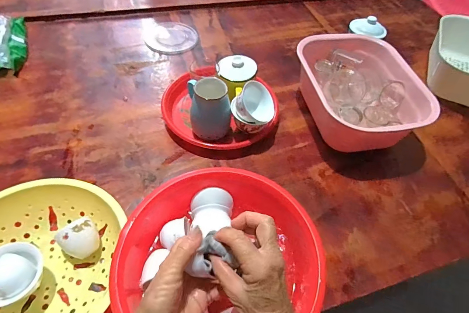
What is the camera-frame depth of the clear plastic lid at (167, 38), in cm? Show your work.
Opposite edges: (143, 38), (198, 38)
Physical size parallel to the image plane ≈ 15.5 cm
Size in the image = 198 − 143 = 55 px
Focal length ≈ 290 px
Distance from the camera = focal length × physical size ÷ size in the image = 290 × 15.5 ÷ 55 = 81.7 cm
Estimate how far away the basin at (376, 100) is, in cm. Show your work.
Opposite edges: (303, 99), (437, 99)
Physical size parallel to the image plane ≈ 29.2 cm
Size in the image = 437 − 303 = 134 px
Distance from the camera = focal length × physical size ÷ size in the image = 290 × 29.2 ÷ 134 = 63.2 cm
